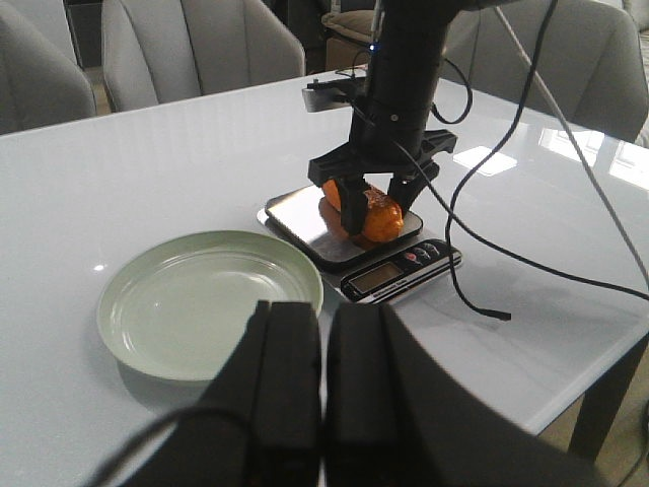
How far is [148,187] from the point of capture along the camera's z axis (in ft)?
2.186

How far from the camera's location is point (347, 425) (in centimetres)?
7.8

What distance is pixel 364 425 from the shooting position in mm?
78

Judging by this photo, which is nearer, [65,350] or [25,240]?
[65,350]

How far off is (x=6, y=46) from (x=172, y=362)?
847mm

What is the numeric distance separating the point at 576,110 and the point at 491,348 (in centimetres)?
82.9

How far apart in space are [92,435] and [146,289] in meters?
0.146

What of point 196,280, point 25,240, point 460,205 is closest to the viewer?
point 196,280

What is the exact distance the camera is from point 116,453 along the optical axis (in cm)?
35.3

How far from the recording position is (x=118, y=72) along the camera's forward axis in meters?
1.038

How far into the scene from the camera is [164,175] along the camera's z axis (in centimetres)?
69.4

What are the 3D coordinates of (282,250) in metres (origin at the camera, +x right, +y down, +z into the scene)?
(-0.044, 0.030, 0.511)

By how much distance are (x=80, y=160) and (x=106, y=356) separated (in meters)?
0.399

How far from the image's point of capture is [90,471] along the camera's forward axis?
0.342 meters

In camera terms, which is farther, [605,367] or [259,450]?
[605,367]

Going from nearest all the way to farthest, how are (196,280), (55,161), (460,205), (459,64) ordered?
(196,280), (460,205), (55,161), (459,64)

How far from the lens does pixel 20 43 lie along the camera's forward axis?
3.113 ft

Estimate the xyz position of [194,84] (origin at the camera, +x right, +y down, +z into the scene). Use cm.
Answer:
(-32.2, -33.4, 122.4)

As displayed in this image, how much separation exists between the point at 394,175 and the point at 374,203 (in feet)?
0.120

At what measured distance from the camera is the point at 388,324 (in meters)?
0.100

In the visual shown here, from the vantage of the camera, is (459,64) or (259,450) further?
(459,64)

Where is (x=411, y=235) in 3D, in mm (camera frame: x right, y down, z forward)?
(91, 16, 529)

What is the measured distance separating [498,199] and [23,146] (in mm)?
699
